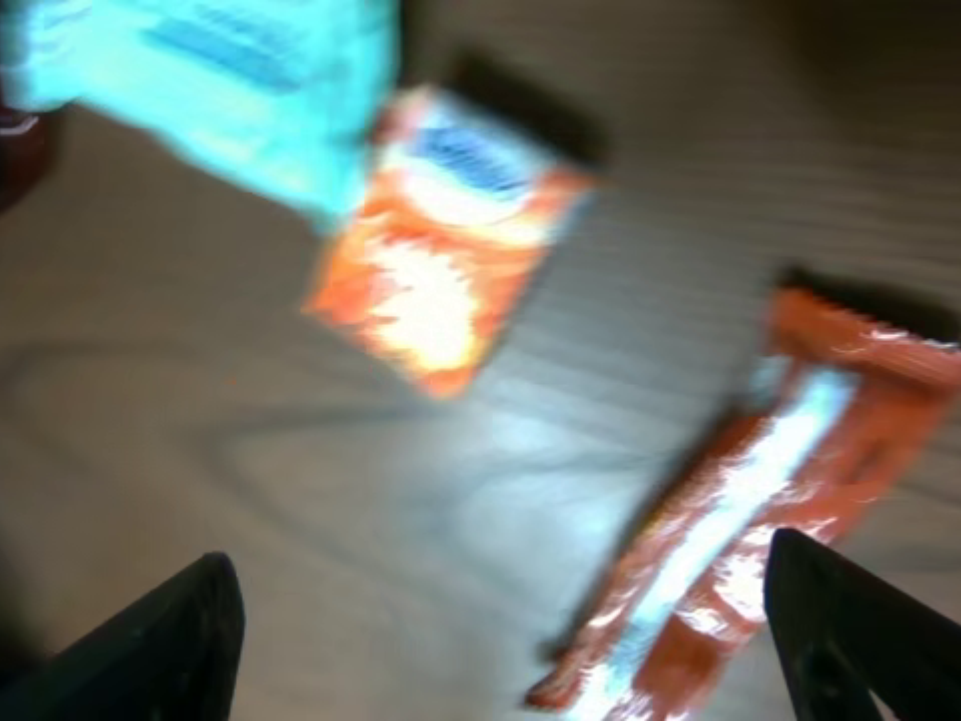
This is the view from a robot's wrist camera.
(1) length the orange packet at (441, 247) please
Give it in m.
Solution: 0.072
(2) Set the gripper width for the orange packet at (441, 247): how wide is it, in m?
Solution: 0.050
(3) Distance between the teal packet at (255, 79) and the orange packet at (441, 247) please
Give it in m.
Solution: 0.074
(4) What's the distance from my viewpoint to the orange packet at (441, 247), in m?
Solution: 0.175
